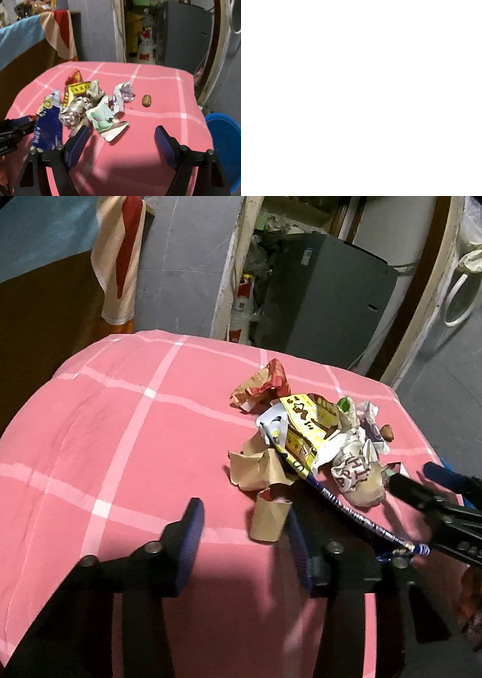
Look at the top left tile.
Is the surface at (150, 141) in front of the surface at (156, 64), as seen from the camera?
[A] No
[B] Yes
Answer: B
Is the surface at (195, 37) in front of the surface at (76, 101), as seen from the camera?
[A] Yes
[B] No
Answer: B
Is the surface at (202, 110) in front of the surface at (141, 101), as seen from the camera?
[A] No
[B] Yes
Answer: A
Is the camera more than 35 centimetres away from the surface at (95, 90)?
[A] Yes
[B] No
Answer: B
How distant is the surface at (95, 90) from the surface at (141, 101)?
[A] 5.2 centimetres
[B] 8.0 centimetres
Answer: B
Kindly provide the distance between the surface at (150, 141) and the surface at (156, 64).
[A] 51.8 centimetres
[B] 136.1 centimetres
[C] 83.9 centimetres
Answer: B
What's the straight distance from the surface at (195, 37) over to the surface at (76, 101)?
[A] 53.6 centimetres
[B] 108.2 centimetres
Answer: B
